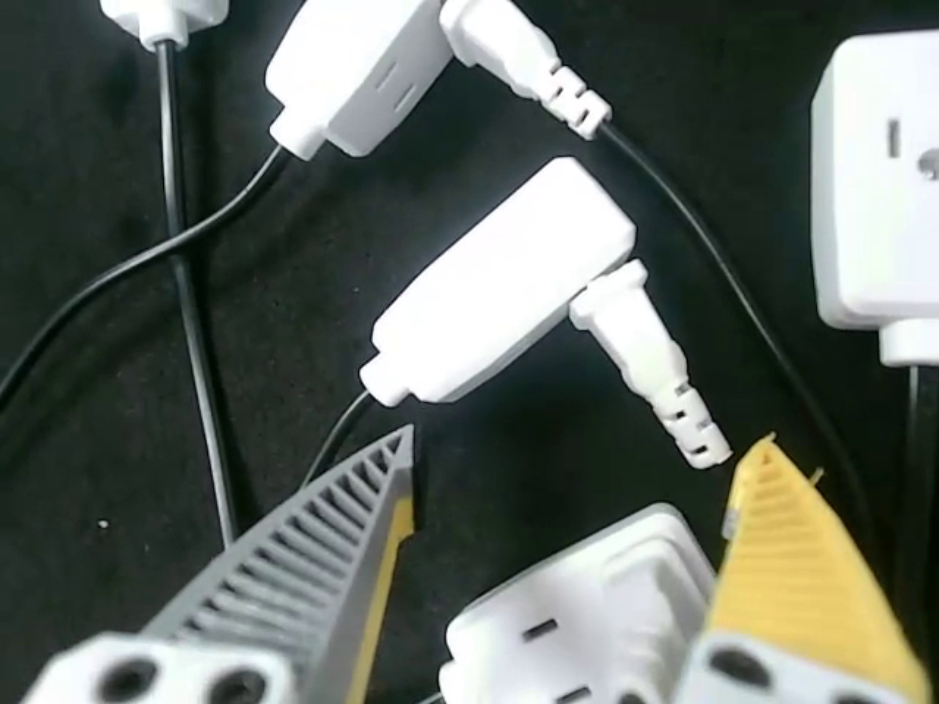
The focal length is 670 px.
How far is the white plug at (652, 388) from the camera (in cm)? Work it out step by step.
Real size ≈ 3.7 cm
Edges: (600, 277), (685, 458)
Size in pixels = √((685 - 600)² + (458 - 277)²) = 200 px
Distance = focal length · real size / size in pixels = 670 · 3.7 / 200 = 12.4 cm
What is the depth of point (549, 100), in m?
0.131
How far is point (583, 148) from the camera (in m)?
0.140
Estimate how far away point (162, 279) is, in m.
0.167
